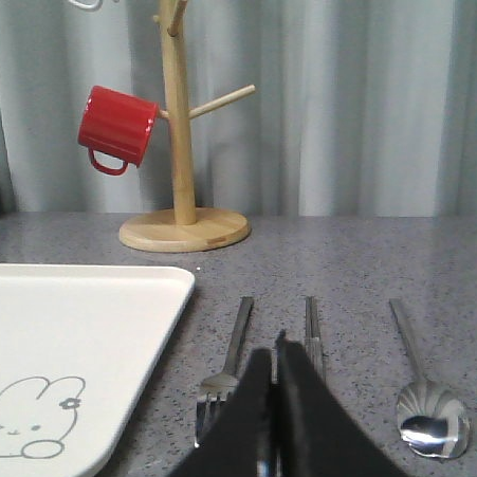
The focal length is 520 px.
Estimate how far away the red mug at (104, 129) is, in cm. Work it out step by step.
Real span ≈ 6.8 cm
Edge pixels: (81, 122), (147, 143)
Apparent span = √((147 − 81)² + (143 − 122)²) = 69 px
Distance = focal length × real span ÷ apparent span = 520 × 6.8 ÷ 69 = 51.2 cm
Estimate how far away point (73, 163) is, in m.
0.71
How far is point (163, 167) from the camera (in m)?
0.70
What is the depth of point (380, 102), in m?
0.64
